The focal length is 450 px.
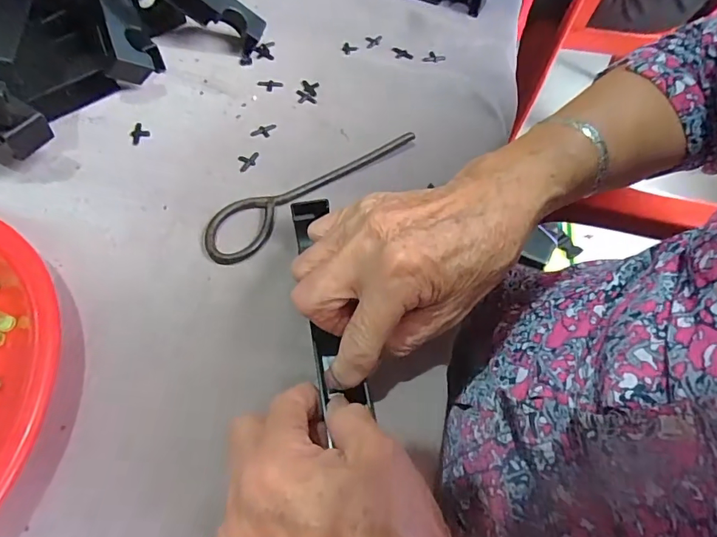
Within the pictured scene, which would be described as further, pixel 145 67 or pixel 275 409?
pixel 145 67

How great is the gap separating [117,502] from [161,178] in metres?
0.21

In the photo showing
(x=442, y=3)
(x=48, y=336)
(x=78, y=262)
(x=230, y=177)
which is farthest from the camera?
(x=442, y=3)

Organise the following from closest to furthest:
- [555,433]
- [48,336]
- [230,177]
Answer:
[555,433] → [48,336] → [230,177]

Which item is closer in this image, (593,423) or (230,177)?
(593,423)

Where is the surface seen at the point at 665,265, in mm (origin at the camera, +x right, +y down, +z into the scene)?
(171, -2, 252)

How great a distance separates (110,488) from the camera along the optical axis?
22.6 centimetres

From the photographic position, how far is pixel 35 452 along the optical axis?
0.768 ft

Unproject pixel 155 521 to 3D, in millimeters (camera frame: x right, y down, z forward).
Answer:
(-98, 123, 220)

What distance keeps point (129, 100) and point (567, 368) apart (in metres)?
0.38

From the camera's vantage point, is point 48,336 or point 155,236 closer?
point 48,336

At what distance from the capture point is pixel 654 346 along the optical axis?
0.22m

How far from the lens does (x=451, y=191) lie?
238mm

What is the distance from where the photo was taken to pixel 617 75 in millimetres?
300

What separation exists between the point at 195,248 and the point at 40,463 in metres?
0.14

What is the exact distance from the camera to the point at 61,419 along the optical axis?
0.24 metres

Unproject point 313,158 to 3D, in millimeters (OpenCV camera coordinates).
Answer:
(-34, -84, 345)

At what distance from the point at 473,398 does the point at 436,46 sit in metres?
0.32

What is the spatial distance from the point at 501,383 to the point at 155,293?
0.736 ft

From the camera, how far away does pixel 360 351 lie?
0.700 feet

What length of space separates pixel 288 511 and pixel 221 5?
0.39m

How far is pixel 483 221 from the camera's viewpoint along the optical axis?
0.22 metres

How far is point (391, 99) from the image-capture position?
0.38m
